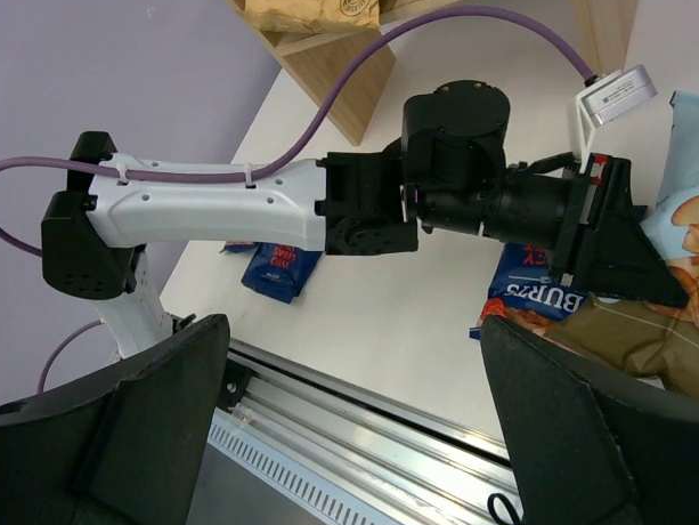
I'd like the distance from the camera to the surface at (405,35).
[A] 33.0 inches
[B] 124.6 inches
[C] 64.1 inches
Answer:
A
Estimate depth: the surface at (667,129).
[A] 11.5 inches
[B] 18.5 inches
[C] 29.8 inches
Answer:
B
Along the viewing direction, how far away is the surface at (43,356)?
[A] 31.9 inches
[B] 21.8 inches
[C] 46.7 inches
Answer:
A
